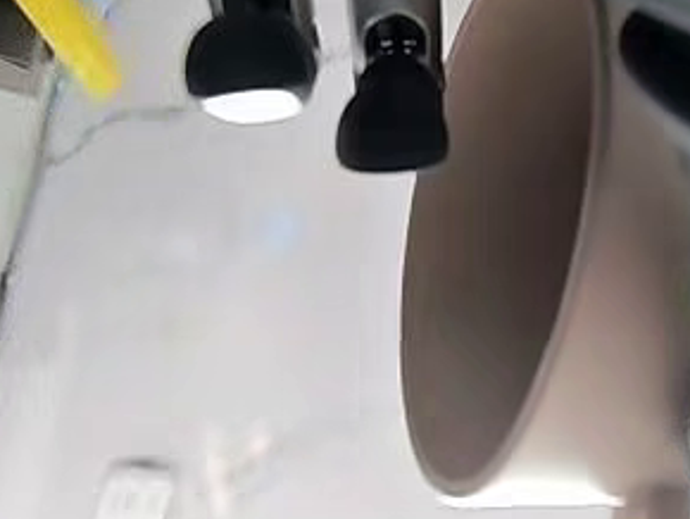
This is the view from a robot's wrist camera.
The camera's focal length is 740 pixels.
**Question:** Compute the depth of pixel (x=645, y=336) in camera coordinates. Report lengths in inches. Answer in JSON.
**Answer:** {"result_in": 4}

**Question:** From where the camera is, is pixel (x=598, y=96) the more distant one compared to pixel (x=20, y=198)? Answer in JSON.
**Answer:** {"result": false}

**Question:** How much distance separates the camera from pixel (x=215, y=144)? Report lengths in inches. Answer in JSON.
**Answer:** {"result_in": 33}

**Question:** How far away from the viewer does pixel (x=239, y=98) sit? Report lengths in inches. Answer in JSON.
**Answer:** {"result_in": 5}

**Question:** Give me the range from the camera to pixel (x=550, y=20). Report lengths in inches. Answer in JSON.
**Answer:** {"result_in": 5}

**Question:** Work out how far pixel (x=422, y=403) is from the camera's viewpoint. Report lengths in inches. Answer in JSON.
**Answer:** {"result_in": 7}

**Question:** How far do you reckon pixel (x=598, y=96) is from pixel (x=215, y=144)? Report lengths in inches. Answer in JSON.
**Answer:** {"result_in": 30}

